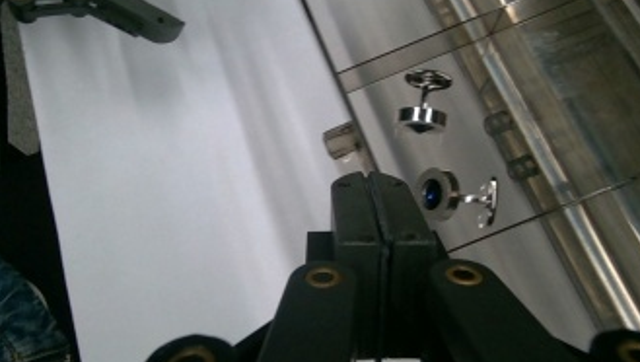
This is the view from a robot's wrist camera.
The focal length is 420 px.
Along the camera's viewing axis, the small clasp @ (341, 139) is 14cm out.
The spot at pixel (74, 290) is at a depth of 23cm.
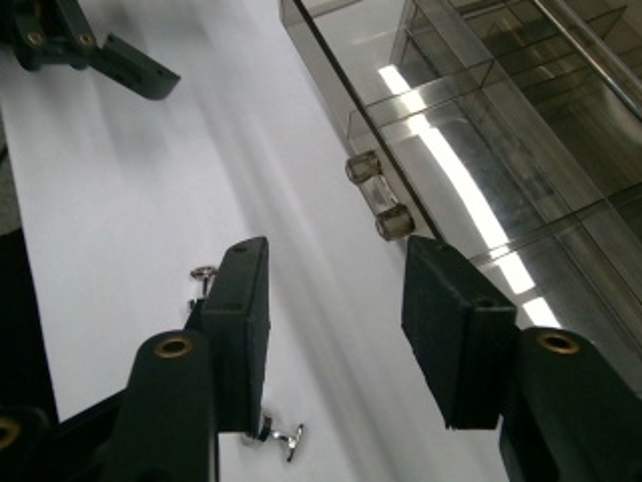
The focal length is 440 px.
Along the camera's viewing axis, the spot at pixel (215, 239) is 24cm out.
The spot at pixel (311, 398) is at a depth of 21cm.
